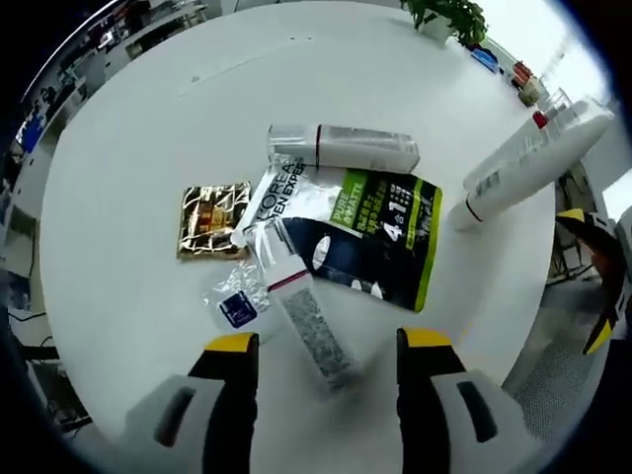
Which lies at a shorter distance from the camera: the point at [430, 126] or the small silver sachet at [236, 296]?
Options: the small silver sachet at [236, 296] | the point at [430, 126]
the small silver sachet at [236, 296]
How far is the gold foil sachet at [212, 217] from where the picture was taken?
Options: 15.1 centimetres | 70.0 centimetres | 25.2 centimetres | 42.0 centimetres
15.1 centimetres
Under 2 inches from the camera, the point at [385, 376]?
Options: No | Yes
No
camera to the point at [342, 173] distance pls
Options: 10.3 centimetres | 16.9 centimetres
16.9 centimetres
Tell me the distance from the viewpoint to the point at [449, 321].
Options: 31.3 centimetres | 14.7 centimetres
14.7 centimetres
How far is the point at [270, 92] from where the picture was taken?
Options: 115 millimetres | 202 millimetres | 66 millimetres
202 millimetres
